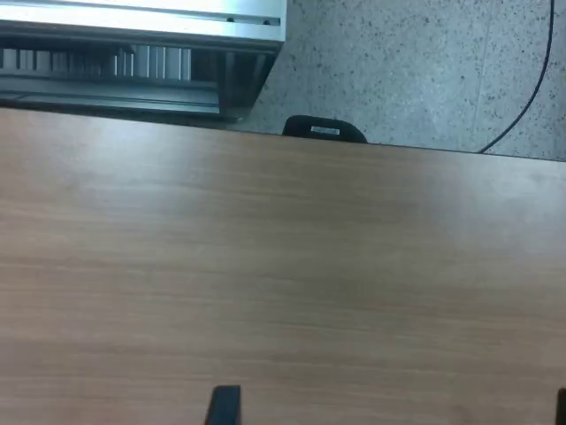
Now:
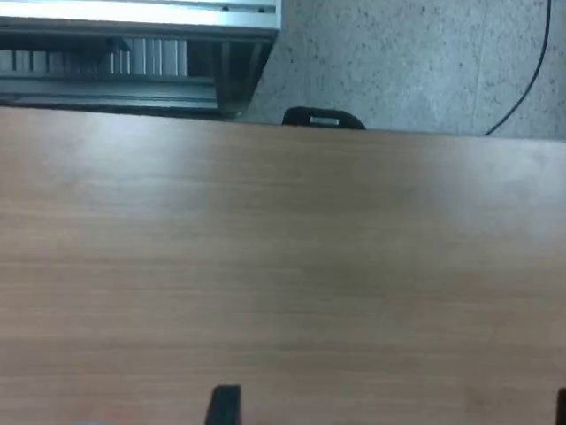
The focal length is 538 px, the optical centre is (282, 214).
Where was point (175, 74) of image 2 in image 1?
[178, 78]
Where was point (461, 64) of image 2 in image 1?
[462, 76]
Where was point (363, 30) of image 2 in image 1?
[367, 40]
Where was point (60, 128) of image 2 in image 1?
[63, 132]
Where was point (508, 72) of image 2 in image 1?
[510, 86]
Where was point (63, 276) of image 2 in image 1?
[60, 279]
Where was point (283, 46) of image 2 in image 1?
[287, 54]
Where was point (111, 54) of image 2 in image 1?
[115, 56]
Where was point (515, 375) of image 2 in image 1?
[507, 392]
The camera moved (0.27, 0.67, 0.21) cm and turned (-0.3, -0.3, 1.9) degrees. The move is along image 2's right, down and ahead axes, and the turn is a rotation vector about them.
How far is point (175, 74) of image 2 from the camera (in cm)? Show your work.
Match in image 1: (178, 78)
Lens distortion: small
Without the rotation = (178, 78) rotated by (0.3, 0.3, -1.9) degrees = (176, 79)
Parallax in y = 79 - 74 = 5 px, too small to triangulate
Depth by eye ~ 102.6 cm
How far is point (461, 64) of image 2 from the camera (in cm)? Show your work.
Match in image 1: (462, 76)
Lens distortion: small
Without the rotation = (462, 76) rotated by (0.3, 0.3, -1.9) degrees = (461, 67)
Parallax in y = 67 - 64 = 3 px, too small to triangulate
Depth by eye ~ 123.0 cm
